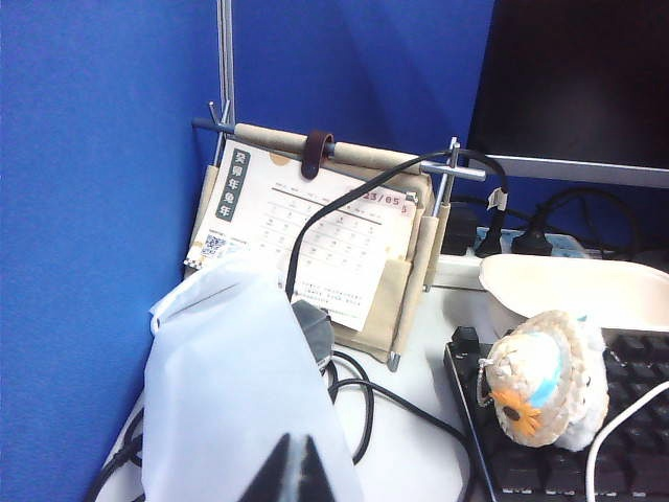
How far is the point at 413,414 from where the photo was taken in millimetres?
329

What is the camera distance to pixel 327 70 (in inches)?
19.95

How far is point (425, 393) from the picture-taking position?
0.35m

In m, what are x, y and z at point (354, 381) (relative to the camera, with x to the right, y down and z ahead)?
(0.008, 0.093, 0.341)

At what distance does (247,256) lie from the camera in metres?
0.38

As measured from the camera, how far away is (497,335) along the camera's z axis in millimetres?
411

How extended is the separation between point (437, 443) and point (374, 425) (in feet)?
0.14

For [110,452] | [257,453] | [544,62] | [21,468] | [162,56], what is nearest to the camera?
[21,468]

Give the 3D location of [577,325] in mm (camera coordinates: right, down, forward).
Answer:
(125, 39, 254)

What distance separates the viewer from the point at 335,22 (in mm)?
485

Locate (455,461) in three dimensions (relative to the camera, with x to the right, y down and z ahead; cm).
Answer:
(7.0, 13.1, 29.8)

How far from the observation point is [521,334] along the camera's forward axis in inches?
10.51

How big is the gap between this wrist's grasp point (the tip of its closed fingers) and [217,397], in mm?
184

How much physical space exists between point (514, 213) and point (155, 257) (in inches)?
15.33

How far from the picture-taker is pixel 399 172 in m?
0.35

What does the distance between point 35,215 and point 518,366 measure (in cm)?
23.7

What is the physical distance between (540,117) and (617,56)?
0.07m

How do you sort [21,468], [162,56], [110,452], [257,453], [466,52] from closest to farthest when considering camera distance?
[21,468]
[257,453]
[110,452]
[162,56]
[466,52]

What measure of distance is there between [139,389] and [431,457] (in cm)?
19.5

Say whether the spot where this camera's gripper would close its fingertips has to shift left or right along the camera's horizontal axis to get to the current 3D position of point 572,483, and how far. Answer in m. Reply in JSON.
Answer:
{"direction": "right", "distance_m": 0.131}

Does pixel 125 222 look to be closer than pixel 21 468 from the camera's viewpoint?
No

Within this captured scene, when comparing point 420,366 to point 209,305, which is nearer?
point 209,305

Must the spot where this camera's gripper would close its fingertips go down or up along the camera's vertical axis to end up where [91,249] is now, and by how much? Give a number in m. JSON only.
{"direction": "up", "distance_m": 0.039}

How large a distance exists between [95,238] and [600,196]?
1.704 ft

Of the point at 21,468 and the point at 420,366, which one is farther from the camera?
the point at 420,366

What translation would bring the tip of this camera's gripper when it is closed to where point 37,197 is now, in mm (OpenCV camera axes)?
(-118, -61, 104)

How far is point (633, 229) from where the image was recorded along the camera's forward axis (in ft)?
1.85
